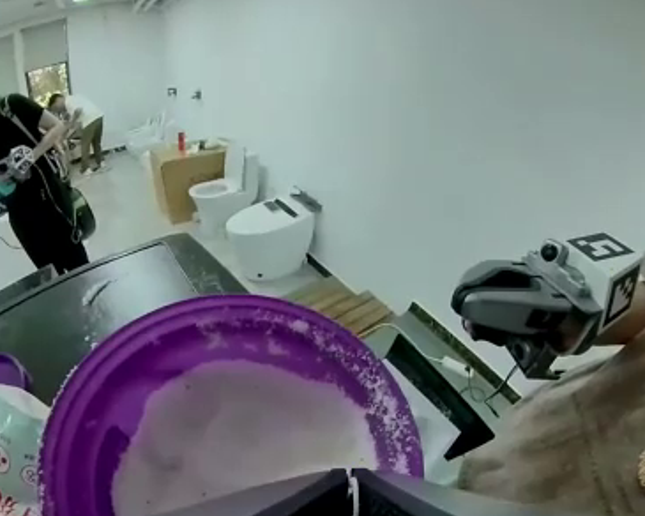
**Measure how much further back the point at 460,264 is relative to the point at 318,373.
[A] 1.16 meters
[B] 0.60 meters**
[A]

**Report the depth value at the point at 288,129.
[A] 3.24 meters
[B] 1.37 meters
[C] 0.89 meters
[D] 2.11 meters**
[D]

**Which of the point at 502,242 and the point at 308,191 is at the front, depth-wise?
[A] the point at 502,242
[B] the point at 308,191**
[A]

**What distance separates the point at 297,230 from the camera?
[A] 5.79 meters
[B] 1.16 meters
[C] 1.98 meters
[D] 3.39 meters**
[C]

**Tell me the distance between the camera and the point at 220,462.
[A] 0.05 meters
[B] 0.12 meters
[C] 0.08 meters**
[B]

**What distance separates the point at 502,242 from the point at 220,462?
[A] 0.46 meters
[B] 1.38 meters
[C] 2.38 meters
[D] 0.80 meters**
[B]

